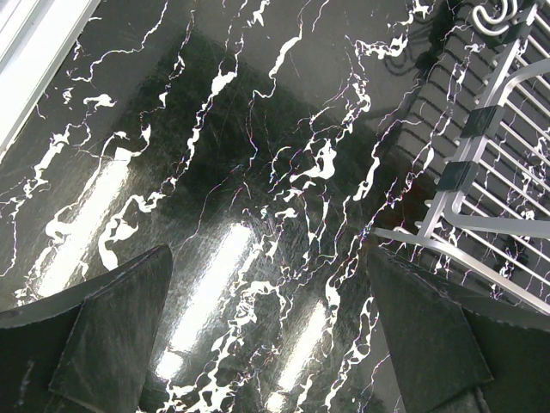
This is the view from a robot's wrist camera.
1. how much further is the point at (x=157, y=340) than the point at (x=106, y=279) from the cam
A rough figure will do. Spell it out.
Twenty-one centimetres
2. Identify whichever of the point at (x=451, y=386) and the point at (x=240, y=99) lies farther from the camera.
The point at (x=240, y=99)
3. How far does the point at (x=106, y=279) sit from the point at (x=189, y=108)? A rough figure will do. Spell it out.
Twenty-three centimetres
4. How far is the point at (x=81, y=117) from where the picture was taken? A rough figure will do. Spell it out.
Twenty-seven centimetres
